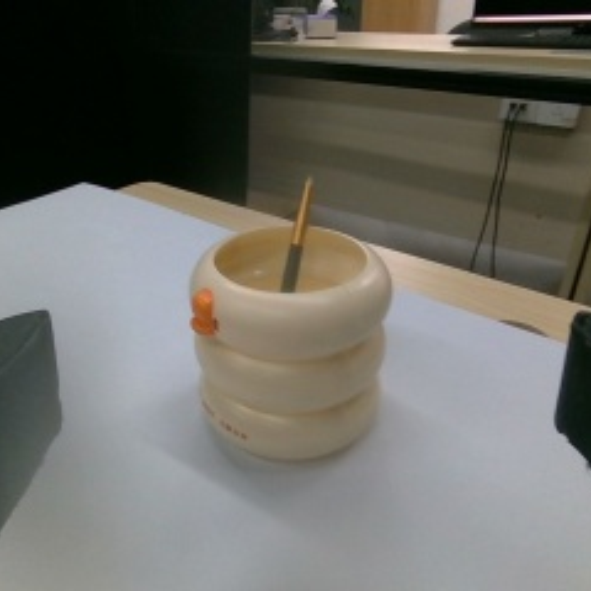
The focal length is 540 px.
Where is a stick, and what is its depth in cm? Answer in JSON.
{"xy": [296, 232], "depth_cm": 29.9}
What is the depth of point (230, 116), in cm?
140.7
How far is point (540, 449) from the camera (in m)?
0.285
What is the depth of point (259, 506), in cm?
25.8
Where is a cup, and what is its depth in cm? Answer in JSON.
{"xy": [289, 341], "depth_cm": 23.8}
